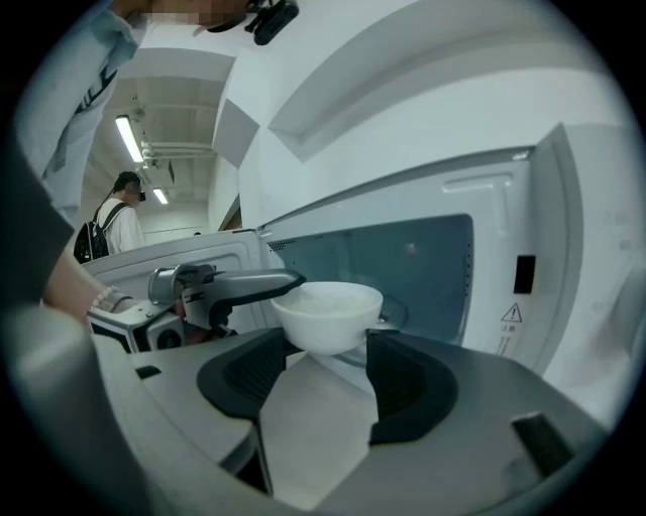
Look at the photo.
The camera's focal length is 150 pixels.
Depth estimate for pixel (219, 217), please.
a) 1352 mm
b) 1980 mm
Answer:
b
Depth estimate for pixel (318, 163), please.
a) 538 mm
b) 899 mm
Answer:
a
Depth estimate for pixel (348, 255), please.
a) 300 mm
b) 625 mm
c) 433 mm
Answer:
c
Depth estimate for pixel (403, 218), please.
a) 145 mm
b) 92 mm
Answer:
b
